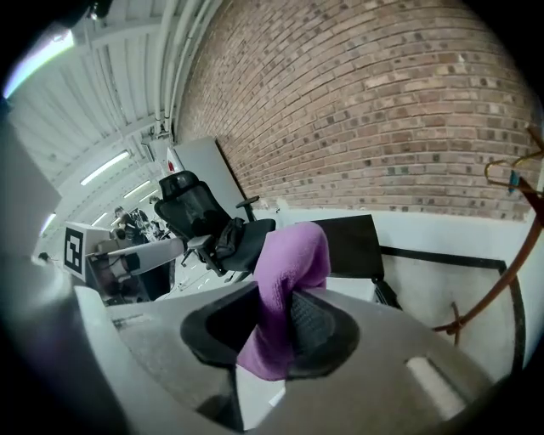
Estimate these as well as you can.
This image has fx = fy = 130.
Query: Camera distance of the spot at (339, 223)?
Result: Approximately 58.1 cm.
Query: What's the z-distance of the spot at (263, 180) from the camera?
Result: Estimated at 129.0 cm.
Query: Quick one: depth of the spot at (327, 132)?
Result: 64.7 cm or so.
